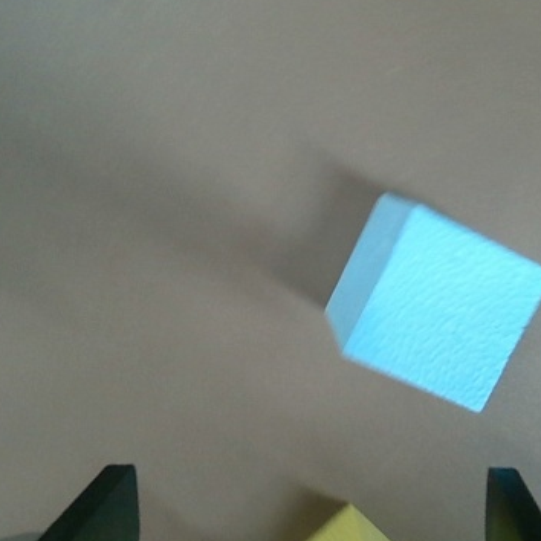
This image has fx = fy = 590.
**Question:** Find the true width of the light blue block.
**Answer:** About 8 cm.

